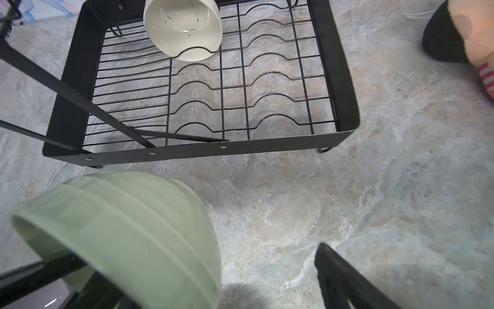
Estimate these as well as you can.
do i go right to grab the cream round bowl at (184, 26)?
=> No
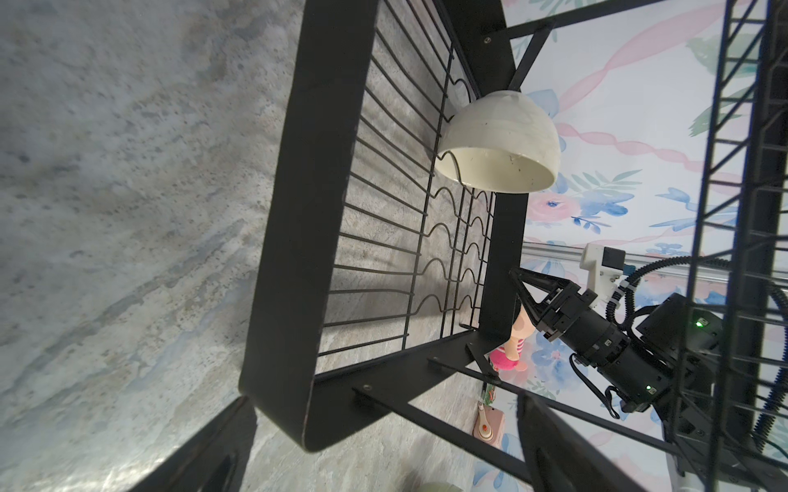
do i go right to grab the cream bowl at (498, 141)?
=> Yes
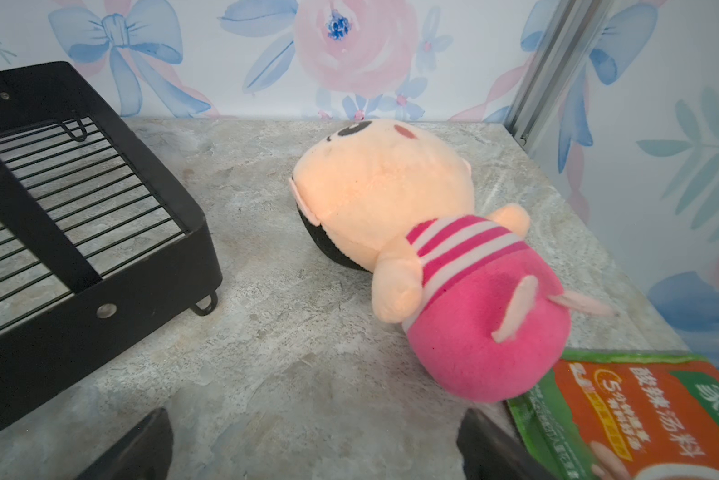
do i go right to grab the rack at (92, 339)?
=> No
